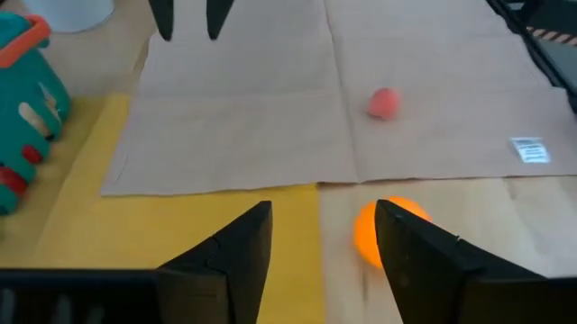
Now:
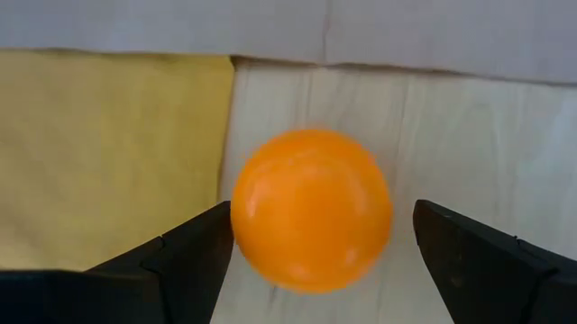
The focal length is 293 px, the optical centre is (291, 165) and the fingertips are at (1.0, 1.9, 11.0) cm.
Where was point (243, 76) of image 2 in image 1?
[322, 194]
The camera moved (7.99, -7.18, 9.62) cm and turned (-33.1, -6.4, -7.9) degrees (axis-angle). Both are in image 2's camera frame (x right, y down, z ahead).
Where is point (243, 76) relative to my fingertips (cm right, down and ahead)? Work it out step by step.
Same point in image 1: (322, 194)
Lens distortion: small
Corrected for the turn = (322, 194) rotated by (33.1, 6.4, 7.9) degrees = (370, 20)
Shift in x = 370 - 243 = 127 px
Pixels from centre = 370 - 291 = 79 px
Depth = (focal length * move right - pixels from centre * move ahead) / shift = (293 * 7.99 - 79 * 9.62) / 127 = (2341.07 - 759.98) / 127 = 1581.09 / 127 = 12.4 cm
Right of the camera = (x - centre x) * depth / focal length = (243 - 291) * 12.4 / 293 = -2.0 cm
Down from the camera = (y - centre y) * depth / focal length = (76 - 165) * 12.4 / 293 = -3.8 cm
From the fingertips = (right, down, depth) - fingertips = (-2.0, -3.8, 12.4) - (1.0, 1.9, 11.0) = (-3.0, -5.7, 1.4) cm
Between the fingers? no
